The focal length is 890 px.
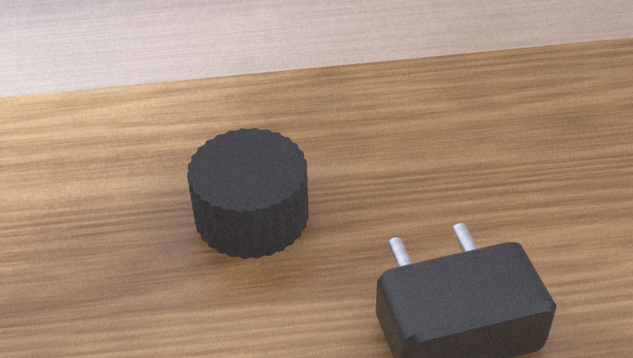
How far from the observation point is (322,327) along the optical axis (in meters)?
0.239

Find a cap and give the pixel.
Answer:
(249,192)

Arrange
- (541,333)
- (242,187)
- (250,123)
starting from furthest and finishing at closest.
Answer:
(250,123) → (242,187) → (541,333)

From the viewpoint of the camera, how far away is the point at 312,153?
0.945 ft

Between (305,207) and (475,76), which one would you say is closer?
(305,207)

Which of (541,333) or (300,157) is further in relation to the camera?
(300,157)

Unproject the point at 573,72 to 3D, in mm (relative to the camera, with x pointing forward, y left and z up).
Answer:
(315, -91, 38)

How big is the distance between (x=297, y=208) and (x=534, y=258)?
70 mm

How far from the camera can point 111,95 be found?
31.1 cm

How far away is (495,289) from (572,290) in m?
0.037

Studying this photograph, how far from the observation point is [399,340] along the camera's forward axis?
21.6 cm

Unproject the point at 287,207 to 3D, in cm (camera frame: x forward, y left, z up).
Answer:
(24.9, 0.8, -0.8)

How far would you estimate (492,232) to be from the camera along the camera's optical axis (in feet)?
0.860

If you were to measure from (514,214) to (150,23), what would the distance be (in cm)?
17.8

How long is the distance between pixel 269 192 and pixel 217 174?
0.017 meters

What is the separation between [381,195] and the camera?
0.274 metres

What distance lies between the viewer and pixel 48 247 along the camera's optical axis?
26.1 centimetres

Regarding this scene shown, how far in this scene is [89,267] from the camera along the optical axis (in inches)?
10.06
